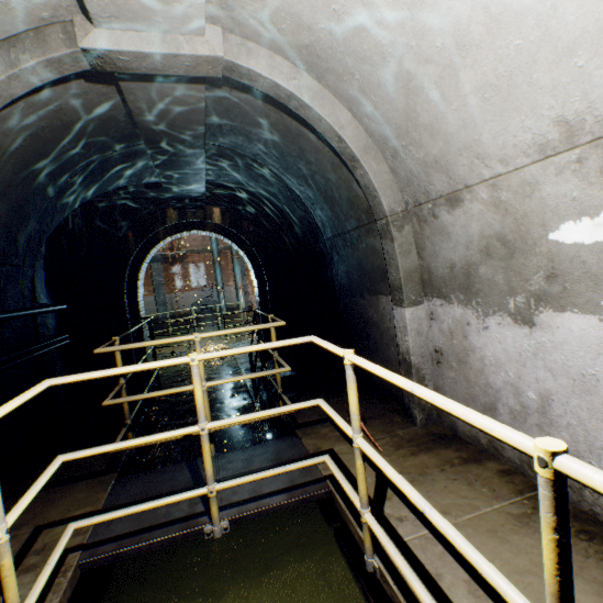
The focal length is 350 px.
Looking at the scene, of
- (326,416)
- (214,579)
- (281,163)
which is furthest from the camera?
(281,163)

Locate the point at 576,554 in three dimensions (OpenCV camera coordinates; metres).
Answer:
(1.54, 1.41, 1.95)

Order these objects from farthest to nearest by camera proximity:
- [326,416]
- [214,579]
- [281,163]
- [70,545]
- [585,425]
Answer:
1. [281,163]
2. [326,416]
3. [214,579]
4. [70,545]
5. [585,425]

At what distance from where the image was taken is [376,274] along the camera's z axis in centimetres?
448

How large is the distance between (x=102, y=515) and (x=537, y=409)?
3.08 metres

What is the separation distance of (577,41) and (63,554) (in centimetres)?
428

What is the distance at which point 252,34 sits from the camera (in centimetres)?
293

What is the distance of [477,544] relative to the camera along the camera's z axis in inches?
82.9

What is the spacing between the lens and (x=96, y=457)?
3.88 m

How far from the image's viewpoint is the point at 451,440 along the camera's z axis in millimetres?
3309

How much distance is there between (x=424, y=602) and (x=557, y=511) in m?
1.06

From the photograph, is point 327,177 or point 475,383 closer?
point 475,383

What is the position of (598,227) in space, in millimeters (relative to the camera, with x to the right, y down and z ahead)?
(1630, -407, 1890)

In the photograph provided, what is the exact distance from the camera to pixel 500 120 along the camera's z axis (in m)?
2.19

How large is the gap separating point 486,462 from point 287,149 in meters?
4.20

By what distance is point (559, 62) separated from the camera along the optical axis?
1.75 meters

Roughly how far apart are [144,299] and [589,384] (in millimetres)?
23479

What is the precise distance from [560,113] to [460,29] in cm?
76

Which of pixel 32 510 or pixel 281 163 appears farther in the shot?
pixel 281 163

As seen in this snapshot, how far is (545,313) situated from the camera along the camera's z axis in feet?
7.55

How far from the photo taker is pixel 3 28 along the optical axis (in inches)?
98.4

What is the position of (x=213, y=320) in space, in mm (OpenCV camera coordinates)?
(-5752, 1194, 23254)
